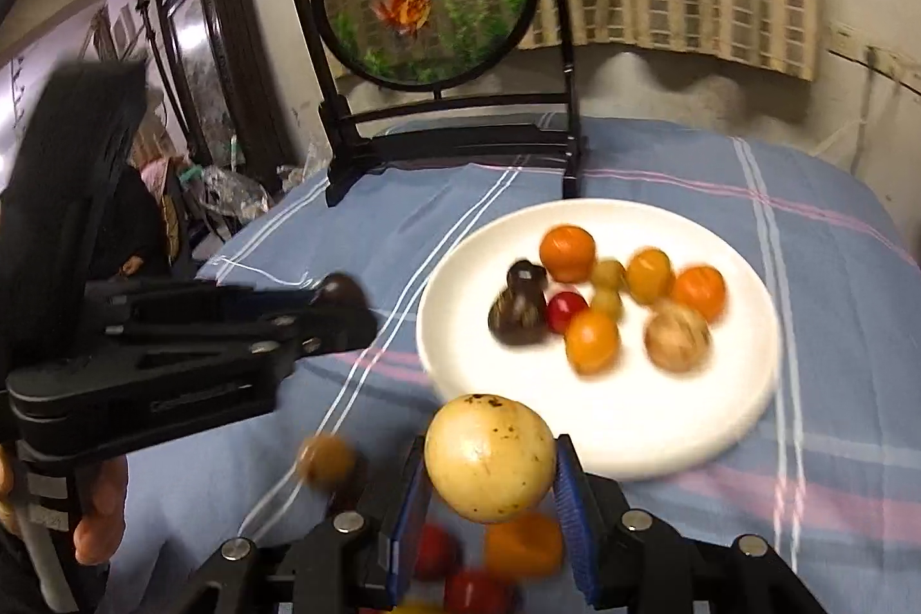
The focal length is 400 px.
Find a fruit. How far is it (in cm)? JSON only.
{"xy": [565, 249], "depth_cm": 29.0}
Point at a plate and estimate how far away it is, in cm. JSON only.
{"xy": [637, 421], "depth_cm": 22.7}
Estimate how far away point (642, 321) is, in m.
0.28
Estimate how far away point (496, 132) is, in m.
0.45
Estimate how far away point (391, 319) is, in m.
0.33
